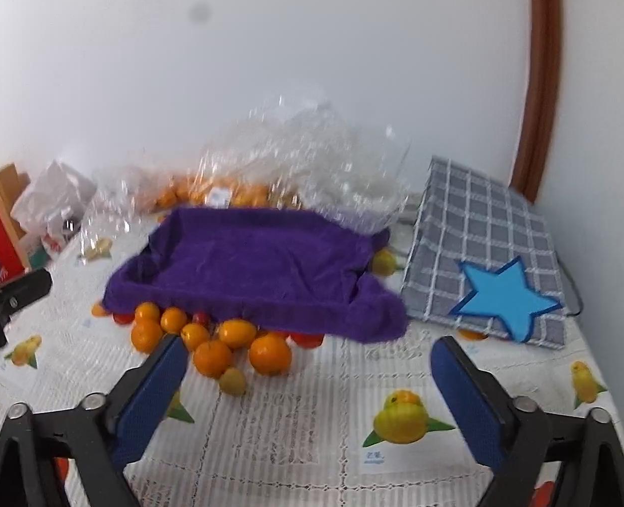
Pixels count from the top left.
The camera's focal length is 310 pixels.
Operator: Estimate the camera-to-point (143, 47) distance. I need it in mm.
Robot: 492
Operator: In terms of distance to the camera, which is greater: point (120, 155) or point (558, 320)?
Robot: point (120, 155)
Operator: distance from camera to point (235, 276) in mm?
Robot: 418
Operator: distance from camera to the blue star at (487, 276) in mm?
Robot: 380
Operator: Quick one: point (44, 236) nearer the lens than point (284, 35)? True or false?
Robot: False.
